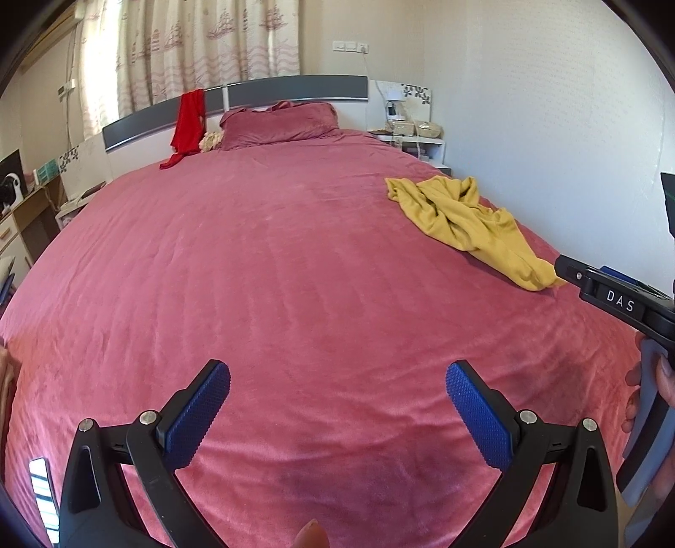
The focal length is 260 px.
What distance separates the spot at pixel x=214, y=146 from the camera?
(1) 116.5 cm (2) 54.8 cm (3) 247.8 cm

1

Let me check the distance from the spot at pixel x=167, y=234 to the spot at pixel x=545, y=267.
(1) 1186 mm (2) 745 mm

2

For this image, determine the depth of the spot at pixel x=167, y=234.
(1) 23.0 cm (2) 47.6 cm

2

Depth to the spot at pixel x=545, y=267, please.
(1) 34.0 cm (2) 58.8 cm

1

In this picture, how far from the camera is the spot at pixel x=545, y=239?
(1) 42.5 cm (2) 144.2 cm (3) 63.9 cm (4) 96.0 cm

4

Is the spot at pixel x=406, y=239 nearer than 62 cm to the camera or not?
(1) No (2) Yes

2

